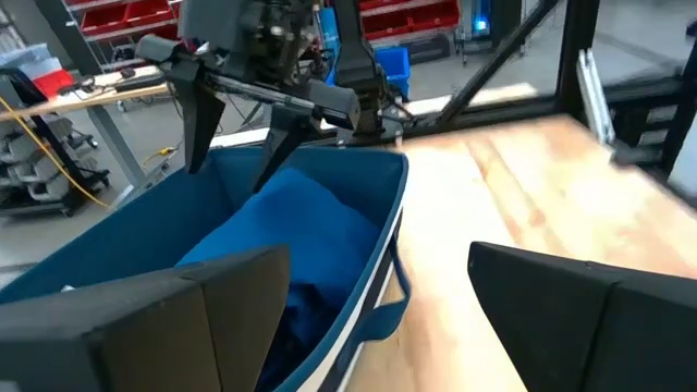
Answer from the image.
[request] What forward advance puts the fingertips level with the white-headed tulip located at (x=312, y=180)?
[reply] Can't see any white-headed tulip.
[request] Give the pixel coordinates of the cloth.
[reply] (x=293, y=234)
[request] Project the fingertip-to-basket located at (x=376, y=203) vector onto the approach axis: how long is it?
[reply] Roughly 25.3 centimeters.
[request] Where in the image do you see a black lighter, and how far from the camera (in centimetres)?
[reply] Black lighter not visible.
